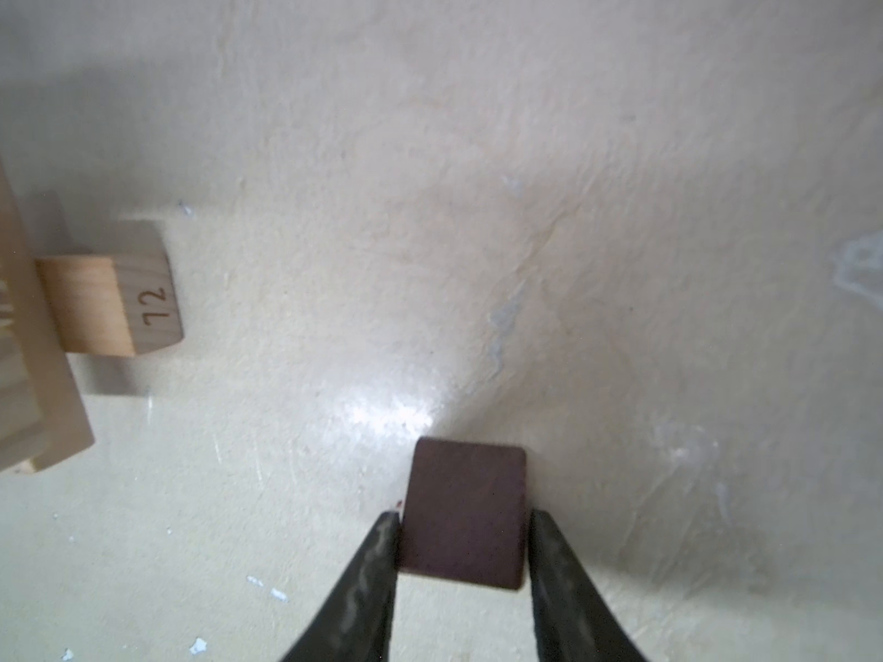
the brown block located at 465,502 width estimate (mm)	30
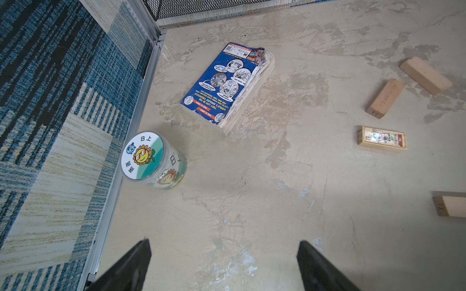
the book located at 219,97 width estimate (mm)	132
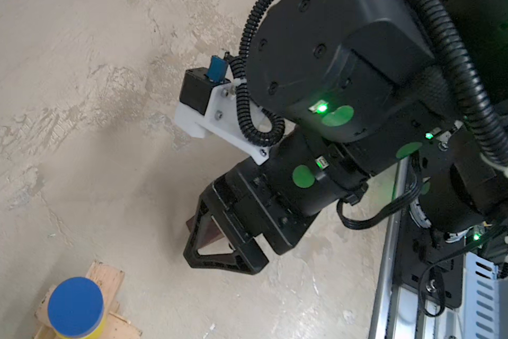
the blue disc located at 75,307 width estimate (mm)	31
